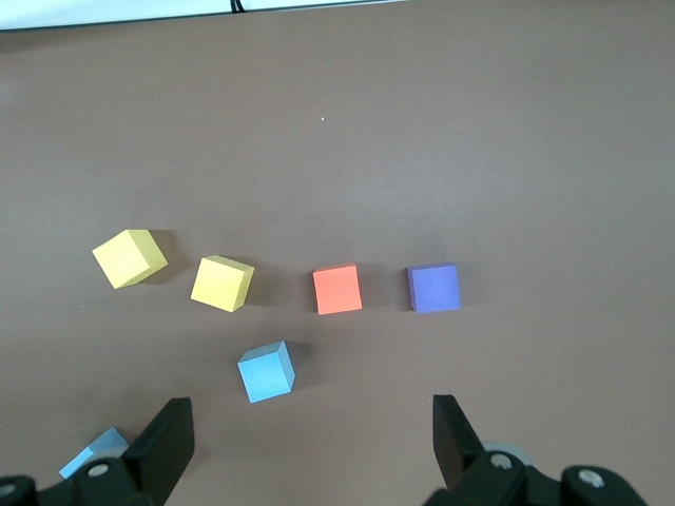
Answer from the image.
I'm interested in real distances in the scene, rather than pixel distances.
Prompt: distance between the spot at pixel (168, 24) and the spot at pixel (434, 24)?
Response: 0.390m

Prompt: I want to know how far the spot at pixel (170, 439) is from the camera.
Response: 0.129m

Prompt: what depth is the spot at pixel (434, 24) at
Response: 0.582m

Prompt: What's the distance from my viewpoint to the spot at pixel (148, 318)?
Response: 0.633m

Prompt: Estimate depth: the spot at pixel (650, 254).
Response: 0.591m

Prompt: what is distance of the spot at pixel (284, 430) to the camera
Response: 0.636m

Prompt: How far is the spot at pixel (532, 44) from me, looking through this camera?
Response: 0.578m

